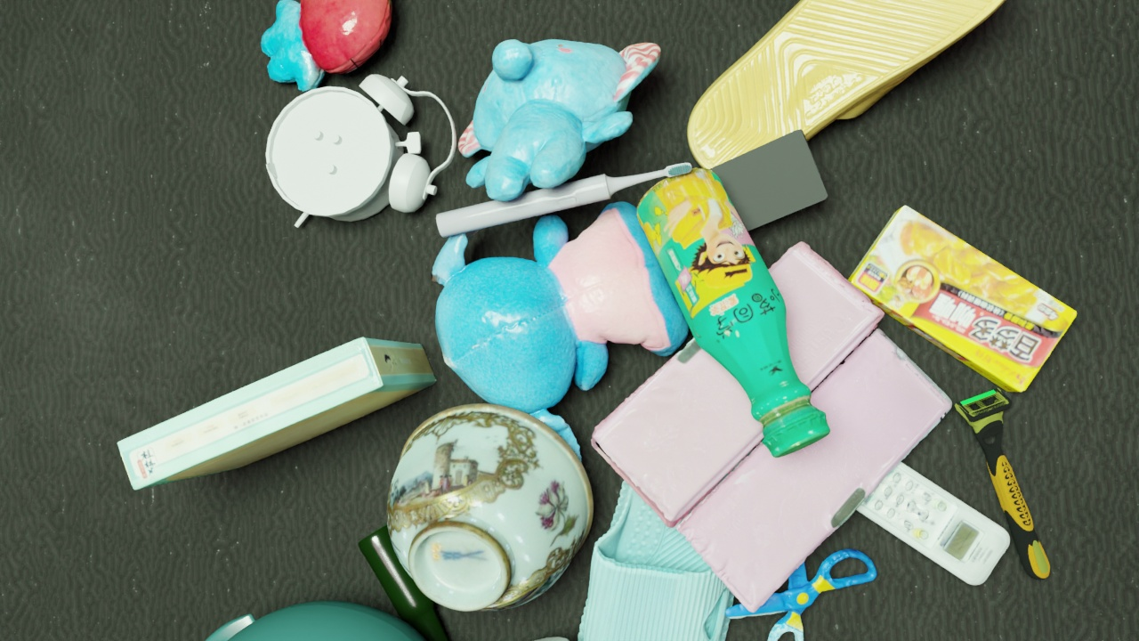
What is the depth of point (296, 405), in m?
0.604
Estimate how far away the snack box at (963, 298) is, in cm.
63.3
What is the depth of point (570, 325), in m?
0.587
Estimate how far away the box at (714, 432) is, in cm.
60.8
